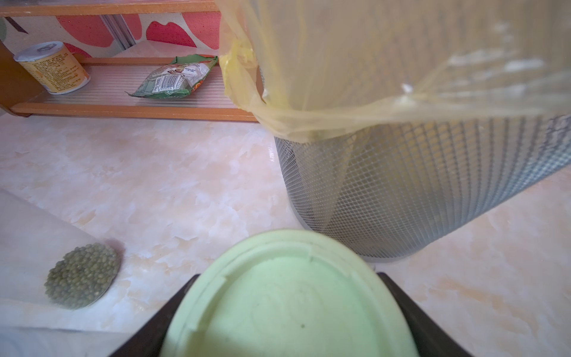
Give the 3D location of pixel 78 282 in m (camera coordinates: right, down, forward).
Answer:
(-0.186, 0.092, 0.177)

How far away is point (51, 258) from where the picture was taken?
0.525 feet

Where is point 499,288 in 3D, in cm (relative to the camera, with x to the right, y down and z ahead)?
(19.7, 10.1, 18.5)

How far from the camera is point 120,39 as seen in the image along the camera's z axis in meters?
0.54

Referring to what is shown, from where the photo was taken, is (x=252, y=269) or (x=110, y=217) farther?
(x=110, y=217)

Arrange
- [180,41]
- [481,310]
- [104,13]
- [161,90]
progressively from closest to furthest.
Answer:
[481,310] < [104,13] < [161,90] < [180,41]

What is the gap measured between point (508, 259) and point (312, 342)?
9.96 inches

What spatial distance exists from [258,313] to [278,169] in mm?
216

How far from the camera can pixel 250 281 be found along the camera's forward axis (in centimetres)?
7.2

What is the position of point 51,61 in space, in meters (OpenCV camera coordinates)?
(-0.425, -0.185, 0.358)

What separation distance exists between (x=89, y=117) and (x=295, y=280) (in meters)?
0.49

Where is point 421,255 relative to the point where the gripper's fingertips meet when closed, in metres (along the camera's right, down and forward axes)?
(0.138, 0.029, 0.111)

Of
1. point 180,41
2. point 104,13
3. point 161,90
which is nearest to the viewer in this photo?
point 104,13

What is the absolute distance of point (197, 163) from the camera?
293 mm

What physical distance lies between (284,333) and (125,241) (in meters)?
0.25

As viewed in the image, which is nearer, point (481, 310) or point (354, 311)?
point (354, 311)

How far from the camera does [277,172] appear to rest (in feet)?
0.90

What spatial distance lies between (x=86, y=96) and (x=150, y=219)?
33.2cm

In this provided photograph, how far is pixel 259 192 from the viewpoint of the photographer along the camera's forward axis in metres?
0.26

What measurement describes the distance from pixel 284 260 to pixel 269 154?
8.98 inches

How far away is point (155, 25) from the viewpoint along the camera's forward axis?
1.655ft

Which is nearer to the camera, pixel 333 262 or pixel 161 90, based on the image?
pixel 333 262

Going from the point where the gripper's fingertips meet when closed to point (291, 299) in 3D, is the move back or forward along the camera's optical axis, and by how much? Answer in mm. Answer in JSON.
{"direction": "back", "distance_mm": 25}

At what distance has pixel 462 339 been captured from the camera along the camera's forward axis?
165 millimetres

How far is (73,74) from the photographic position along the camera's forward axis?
391 mm

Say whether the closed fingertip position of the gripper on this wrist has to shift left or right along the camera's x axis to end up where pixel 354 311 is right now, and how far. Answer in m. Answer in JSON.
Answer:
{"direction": "right", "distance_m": 0.022}

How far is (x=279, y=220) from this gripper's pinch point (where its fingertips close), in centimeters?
13.8
